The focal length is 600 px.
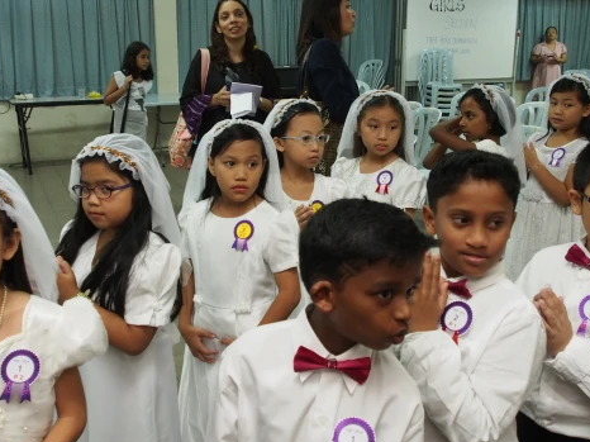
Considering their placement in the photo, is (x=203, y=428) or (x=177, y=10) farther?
(x=177, y=10)

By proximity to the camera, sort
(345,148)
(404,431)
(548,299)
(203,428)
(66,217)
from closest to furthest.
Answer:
(404,431), (548,299), (203,428), (345,148), (66,217)

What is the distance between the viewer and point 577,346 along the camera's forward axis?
1108 mm

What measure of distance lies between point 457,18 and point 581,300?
813cm

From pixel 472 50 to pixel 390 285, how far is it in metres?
8.68

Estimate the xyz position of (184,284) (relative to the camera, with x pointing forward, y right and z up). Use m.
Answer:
(1.66, -0.30, -0.17)

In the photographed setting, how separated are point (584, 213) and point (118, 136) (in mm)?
1095

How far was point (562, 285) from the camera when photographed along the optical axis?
1.27 metres

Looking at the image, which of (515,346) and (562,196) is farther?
(562,196)

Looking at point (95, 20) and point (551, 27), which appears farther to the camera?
point (551, 27)

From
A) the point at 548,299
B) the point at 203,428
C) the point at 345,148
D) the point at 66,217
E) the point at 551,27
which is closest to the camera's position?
the point at 548,299

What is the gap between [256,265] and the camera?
167 cm

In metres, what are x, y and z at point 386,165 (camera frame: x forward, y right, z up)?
(2.32, 0.36, 0.22)

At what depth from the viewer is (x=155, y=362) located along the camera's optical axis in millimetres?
1499

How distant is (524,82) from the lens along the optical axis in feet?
31.9

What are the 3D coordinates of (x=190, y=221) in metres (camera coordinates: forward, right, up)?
(1.77, -0.31, 0.00)

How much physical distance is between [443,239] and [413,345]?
0.75 feet

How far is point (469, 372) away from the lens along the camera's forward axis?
1.06 meters

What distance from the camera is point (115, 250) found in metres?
1.42

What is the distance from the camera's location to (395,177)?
7.48 ft

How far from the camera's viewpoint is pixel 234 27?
2610 millimetres

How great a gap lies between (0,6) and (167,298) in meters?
5.99

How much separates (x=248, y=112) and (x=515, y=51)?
318 inches
